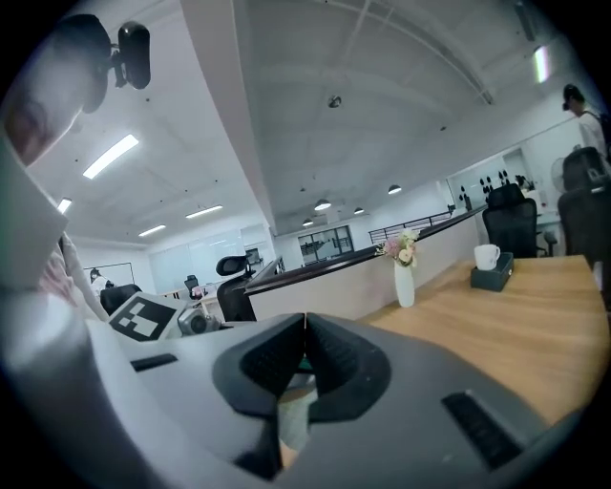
Point [218, 175] lies at roughly 3.26 m from the camera.
Measured from the camera, point [191, 183] is 3.11 m away.
Looking through the camera, point [194, 161] is about 2.49 m away.
The z-distance from the camera to point [294, 159] is 3.63 m.
The z-distance from the camera to point [250, 303] is 0.49 m.
Point [438, 227] lies at a distance from point [250, 303] of about 1.09 m.
From point [194, 161] to point [191, 183] it is 0.89 m.
